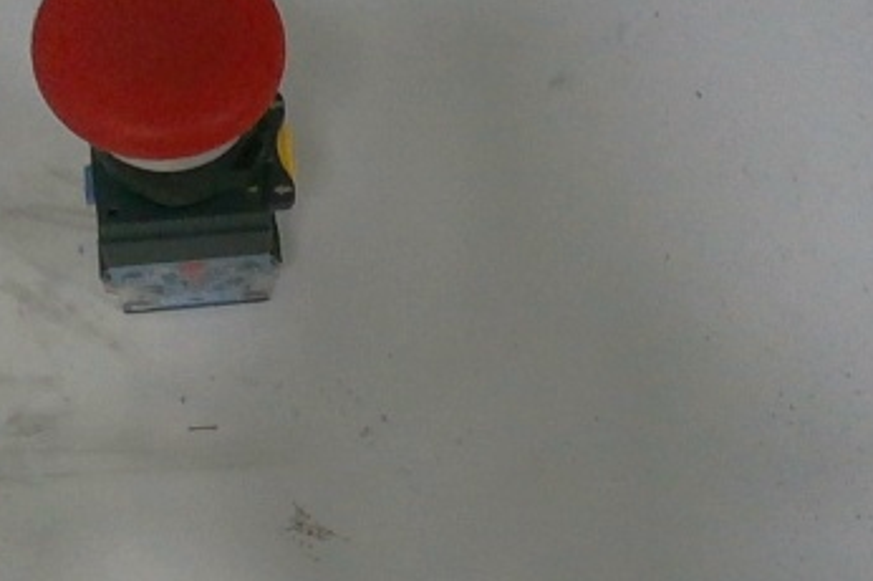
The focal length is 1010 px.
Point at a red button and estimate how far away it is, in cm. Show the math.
Location: (155, 46)
Endpoints: (34, 46), (283, 46)
Span in the image = 283 − 34 = 249 px
Real span ≈ 3.7 cm
Depth = focal length × real span ÷ span in the image = 1010 × 3.7 ÷ 249 = 15.0 cm
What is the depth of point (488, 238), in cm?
22.6
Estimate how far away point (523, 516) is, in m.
0.211
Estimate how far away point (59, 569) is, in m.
0.203
